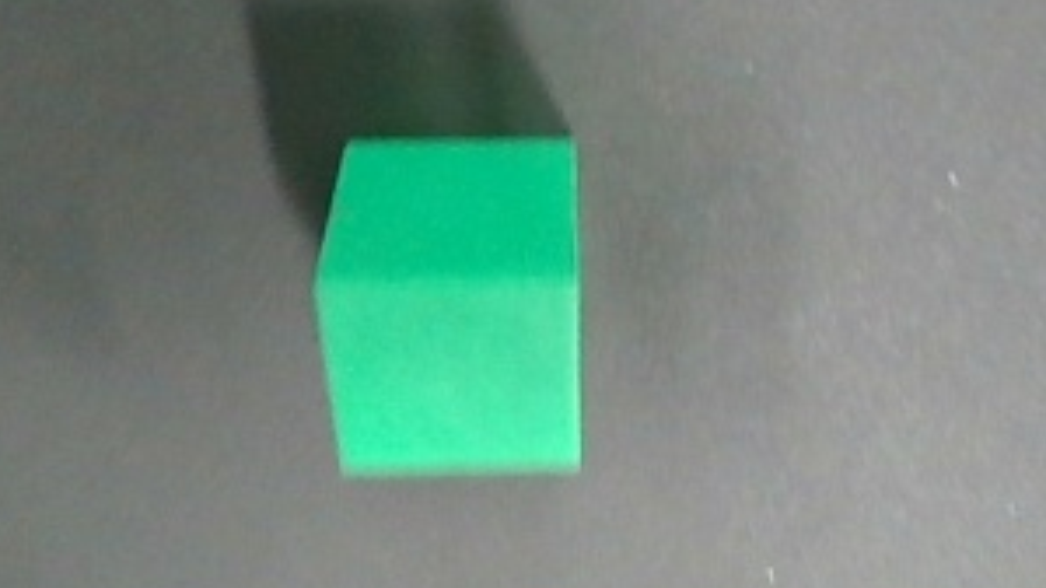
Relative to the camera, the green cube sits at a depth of 7in.
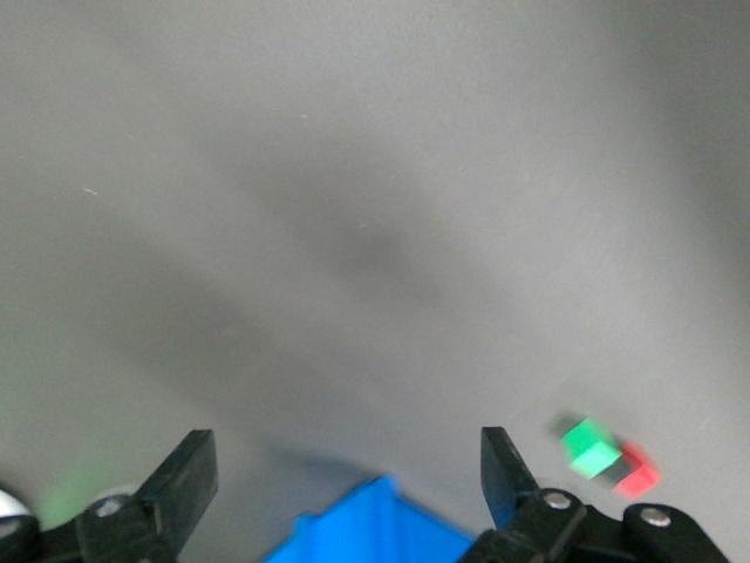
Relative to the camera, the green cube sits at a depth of 19in.
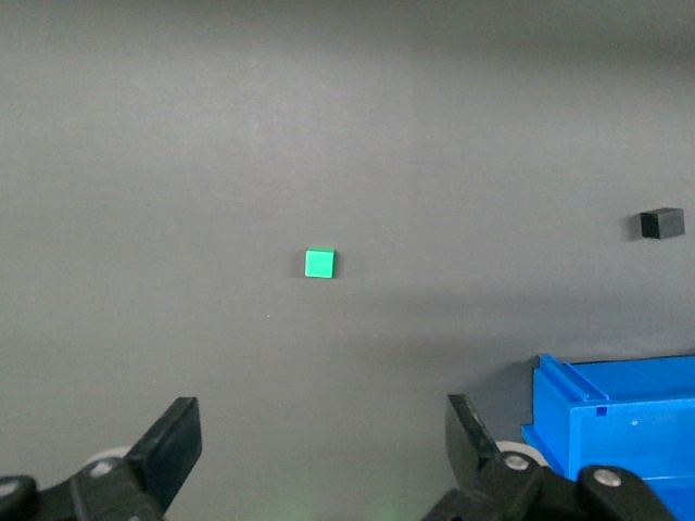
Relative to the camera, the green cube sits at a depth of 23in.
